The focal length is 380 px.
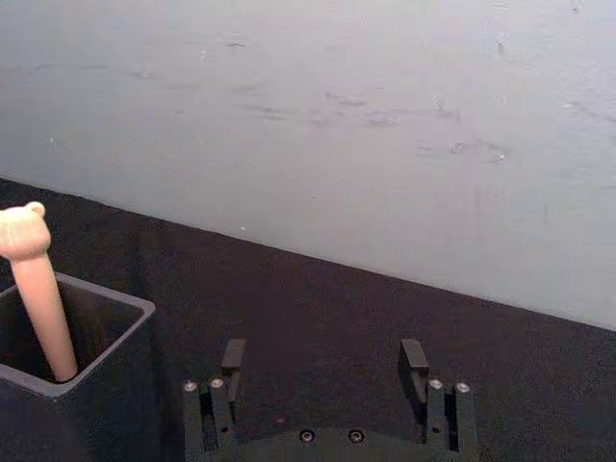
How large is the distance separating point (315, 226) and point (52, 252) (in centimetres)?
28.8

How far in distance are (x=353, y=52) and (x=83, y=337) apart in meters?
0.317

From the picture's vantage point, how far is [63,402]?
11.9 cm

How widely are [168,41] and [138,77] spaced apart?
0.060 metres

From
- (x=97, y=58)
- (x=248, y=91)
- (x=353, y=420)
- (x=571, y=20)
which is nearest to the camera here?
(x=353, y=420)

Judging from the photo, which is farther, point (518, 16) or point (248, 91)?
point (248, 91)

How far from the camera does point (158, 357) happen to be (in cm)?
29.8

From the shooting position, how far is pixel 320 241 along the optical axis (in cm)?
44.9

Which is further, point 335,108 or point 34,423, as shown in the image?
point 335,108

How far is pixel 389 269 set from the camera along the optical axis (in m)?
0.437

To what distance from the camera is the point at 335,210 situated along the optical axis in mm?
427

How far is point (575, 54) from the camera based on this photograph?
30.5 cm

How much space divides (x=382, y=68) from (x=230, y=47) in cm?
15.7

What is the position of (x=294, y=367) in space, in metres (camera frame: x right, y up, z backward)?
(-0.009, -0.109, -0.304)

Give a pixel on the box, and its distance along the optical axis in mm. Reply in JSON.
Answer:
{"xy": [91, 386], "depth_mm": 126}

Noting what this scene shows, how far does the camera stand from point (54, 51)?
0.450 m

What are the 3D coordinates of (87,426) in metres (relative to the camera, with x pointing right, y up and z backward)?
(-0.076, -0.068, -0.131)

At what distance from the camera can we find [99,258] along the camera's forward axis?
1.325ft
